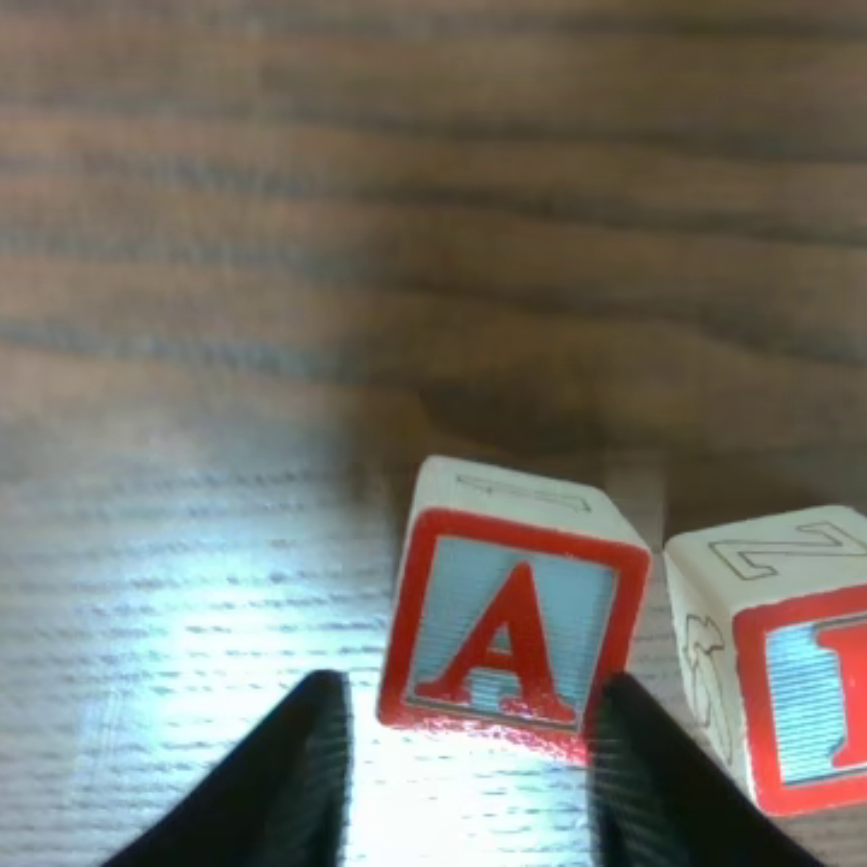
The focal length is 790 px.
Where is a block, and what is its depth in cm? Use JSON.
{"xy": [820, 605], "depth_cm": 9.6}
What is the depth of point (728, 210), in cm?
11.7
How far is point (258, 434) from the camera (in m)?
0.12
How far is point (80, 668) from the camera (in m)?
0.13
